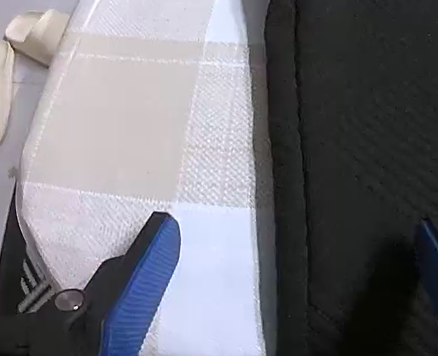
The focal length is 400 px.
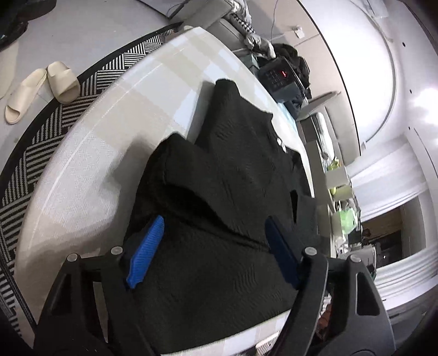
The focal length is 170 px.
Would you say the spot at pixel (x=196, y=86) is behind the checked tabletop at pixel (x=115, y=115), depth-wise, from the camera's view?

Yes

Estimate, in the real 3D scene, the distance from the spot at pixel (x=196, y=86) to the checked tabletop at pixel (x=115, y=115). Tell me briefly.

About 16.4 centimetres.

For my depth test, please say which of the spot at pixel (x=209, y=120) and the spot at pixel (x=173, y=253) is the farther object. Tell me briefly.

the spot at pixel (x=209, y=120)

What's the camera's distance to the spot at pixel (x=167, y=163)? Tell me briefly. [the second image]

I'd estimate 14.0 centimetres.

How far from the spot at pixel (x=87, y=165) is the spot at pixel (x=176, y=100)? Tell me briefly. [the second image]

Somewhere around 15.1 centimetres.

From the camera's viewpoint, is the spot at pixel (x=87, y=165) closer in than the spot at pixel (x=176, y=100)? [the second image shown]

Yes

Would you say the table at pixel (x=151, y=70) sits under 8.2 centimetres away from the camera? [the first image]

No

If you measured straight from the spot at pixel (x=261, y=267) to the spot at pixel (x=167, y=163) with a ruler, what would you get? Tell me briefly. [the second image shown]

That's roughly 19.4 centimetres.

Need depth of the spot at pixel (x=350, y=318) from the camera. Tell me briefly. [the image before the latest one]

Roughly 12.4 centimetres.

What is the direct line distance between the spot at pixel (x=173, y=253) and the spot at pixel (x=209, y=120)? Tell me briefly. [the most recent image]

roughly 17.6 centimetres

